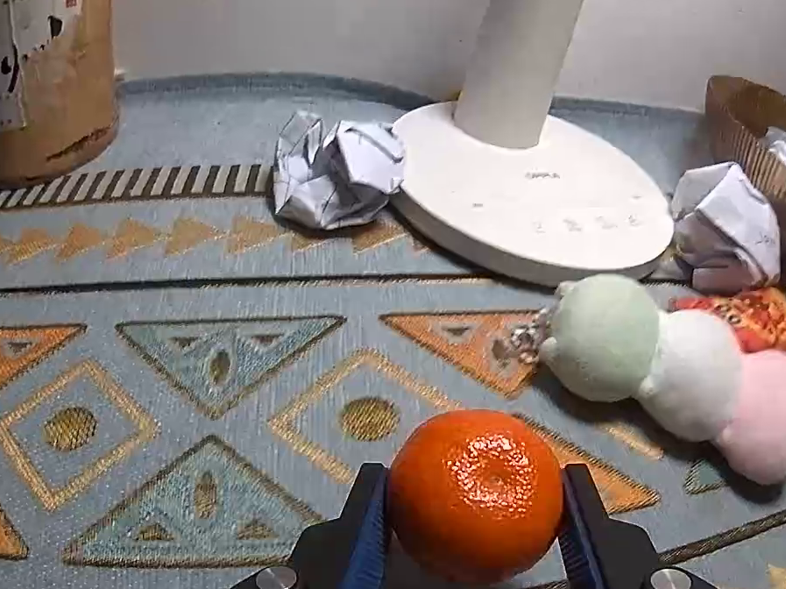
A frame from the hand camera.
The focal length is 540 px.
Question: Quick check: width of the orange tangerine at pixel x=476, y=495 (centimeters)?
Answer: 3.6 cm

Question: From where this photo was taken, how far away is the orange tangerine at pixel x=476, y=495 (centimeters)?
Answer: 10.0 cm

